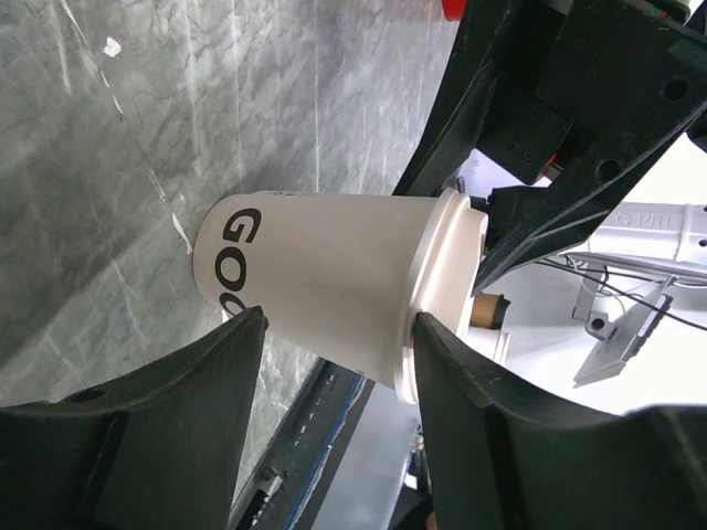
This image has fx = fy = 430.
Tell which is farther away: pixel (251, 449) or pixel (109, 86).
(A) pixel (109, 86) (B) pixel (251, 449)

(B) pixel (251, 449)

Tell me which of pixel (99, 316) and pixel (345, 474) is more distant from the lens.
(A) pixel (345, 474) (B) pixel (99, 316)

(A) pixel (345, 474)

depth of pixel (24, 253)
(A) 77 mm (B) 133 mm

(B) 133 mm

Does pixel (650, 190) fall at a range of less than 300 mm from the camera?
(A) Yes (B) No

(B) No

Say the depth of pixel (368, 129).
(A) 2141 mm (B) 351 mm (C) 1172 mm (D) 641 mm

(B) 351 mm

